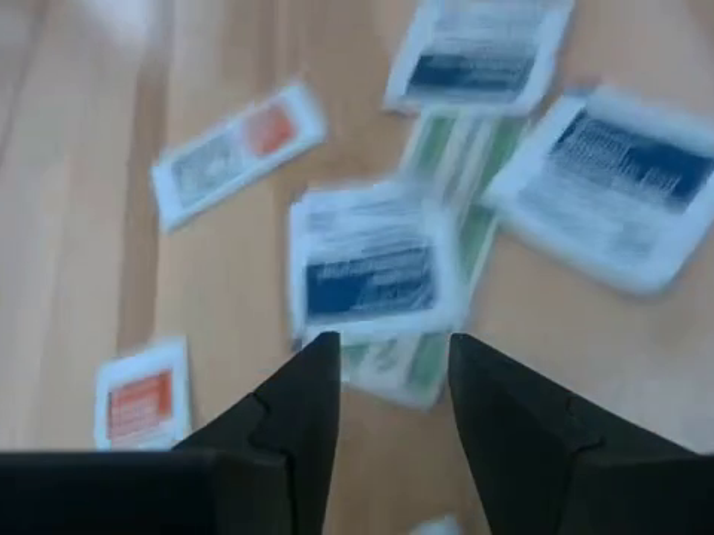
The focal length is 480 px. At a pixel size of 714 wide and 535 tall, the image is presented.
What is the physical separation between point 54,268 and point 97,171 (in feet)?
0.136

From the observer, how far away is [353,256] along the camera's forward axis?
14.1 cm

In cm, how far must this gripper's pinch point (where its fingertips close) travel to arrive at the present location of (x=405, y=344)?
1.7

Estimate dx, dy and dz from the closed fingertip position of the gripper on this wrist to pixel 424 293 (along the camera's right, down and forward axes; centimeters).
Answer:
(0.9, -1.2, 2.1)

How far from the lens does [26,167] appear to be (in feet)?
0.663

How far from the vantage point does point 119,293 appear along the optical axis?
161mm

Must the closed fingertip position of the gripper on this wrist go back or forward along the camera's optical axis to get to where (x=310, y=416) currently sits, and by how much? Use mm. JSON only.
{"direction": "back", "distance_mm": 42}

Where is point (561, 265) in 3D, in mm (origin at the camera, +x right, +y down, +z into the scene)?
(52, -1, 124)

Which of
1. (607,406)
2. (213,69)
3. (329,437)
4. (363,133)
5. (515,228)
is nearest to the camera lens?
(329,437)

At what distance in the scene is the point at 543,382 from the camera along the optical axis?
0.262 ft

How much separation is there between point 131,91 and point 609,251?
0.191 metres

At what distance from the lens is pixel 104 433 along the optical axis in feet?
0.464

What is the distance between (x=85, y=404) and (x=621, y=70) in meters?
0.190

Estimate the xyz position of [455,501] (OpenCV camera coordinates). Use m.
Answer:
(0.023, 0.053, 0.110)

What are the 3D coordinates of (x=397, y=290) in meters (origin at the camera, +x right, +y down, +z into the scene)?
(0.011, 0.006, 0.132)

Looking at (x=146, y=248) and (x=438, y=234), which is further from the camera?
(x=146, y=248)

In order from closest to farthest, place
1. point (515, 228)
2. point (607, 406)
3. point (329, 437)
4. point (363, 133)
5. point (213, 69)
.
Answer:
point (329, 437) < point (607, 406) < point (515, 228) < point (363, 133) < point (213, 69)

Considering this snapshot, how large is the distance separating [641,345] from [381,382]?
0.062m

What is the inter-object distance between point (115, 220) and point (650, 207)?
171 mm

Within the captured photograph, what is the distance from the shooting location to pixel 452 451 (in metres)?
0.114

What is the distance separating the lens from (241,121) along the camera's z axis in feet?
0.578

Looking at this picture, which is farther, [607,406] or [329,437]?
[607,406]

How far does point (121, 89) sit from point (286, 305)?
0.440 feet

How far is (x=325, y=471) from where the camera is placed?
0.083m

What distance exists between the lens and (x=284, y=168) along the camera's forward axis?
16.2cm

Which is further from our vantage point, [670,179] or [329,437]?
[670,179]

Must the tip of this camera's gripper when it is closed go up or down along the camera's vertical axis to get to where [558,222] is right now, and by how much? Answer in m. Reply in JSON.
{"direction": "up", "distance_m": 0.031}
